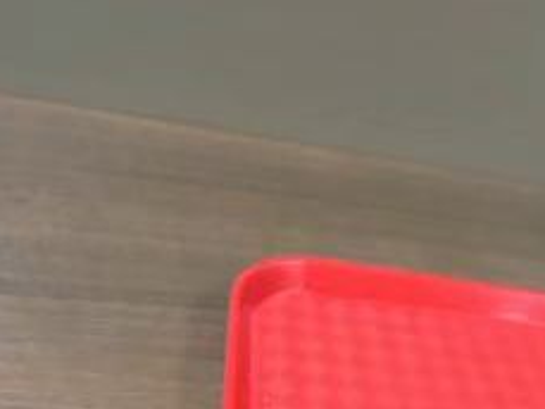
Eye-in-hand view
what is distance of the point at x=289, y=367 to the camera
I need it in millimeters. 365 mm
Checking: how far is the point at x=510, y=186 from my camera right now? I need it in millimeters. 600 mm
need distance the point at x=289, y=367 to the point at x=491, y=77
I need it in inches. 13.0 in
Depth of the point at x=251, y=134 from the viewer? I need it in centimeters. 59.6 cm
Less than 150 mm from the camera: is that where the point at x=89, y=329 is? No
